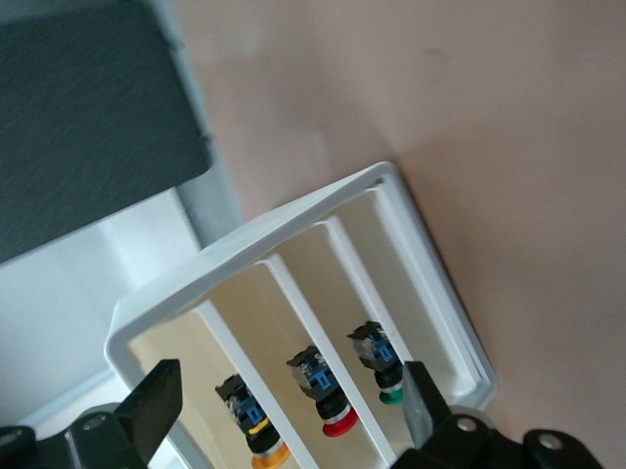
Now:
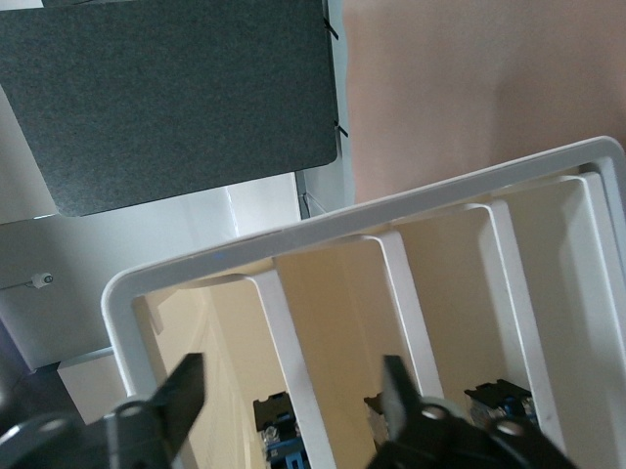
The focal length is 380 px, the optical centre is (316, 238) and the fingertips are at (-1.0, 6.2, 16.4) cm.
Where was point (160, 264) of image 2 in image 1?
[135, 319]
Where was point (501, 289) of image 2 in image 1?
[348, 268]
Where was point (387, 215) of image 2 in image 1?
[267, 246]
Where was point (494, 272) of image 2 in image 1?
[342, 258]
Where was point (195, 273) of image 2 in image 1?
[159, 318]
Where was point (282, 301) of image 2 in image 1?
[218, 317]
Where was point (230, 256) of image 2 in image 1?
[177, 301]
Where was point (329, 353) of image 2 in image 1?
[256, 340]
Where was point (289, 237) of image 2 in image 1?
[212, 278]
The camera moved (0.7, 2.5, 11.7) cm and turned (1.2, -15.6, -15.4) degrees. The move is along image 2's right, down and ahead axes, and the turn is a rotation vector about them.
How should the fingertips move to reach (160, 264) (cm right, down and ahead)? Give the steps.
Match in image 1: (135, 319)
Lens distortion: small
With the camera's turn undone = (135, 319) rotated by (-1.2, 15.6, 15.4) degrees = (234, 286)
Parallax in x = 234 − 160 = 74 px
Pixels from centre = 234 − 316 = -82 px
Depth = (focal length × move right − pixels from centre × move ahead) / parallax = (380 × 0.7 − (-82) × 11.7) / 74 = (266 − (-959.4)) / 74 = 1225.4 / 74 = 16.6 cm
Right of the camera = (x − centre x) × depth / focal length = (160 − 316) × 16.6 / 380 = -6.8 cm
Down from the camera = (y − centre y) × depth / focal length = (264 − 238) × 16.6 / 380 = 1.1 cm
From the fingertips = (right, down, depth) − fingertips = (-6.8, 1.1, 16.6) − (-1.0, 6.2, 16.4) = (-5.8, -5.1, 0.2) cm
Between the fingers? no
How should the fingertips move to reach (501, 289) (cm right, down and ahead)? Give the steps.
Match in image 1: (348, 268)
Lens distortion: small
With the camera's turn undone = (348, 268) rotated by (-1.2, 15.6, 15.4) degrees = (445, 300)
Parallax in x = 445 − 501 = -56 px
Pixels from centre = 445 − 316 = 129 px
Depth = (focal length × move right − pixels from centre × move ahead) / parallax = (380 × 0.7 − 129 × 11.7) / (-56) = (266 − 1509.3) / (-56) = -1243.3 / (-56) = 22.2 cm
Right of the camera = (x − centre x) × depth / focal length = (501 − 316) × 22.2 / 380 = 10.8 cm
Down from the camera = (y − centre y) × depth / focal length = (289 − 238) × 22.2 / 380 = 3.0 cm
From the fingertips = (right, down, depth) − fingertips = (10.8, 3.0, 22.2) − (-1.0, 6.2, 16.4) = (11.8, -3.2, 5.8) cm
Between the fingers? no
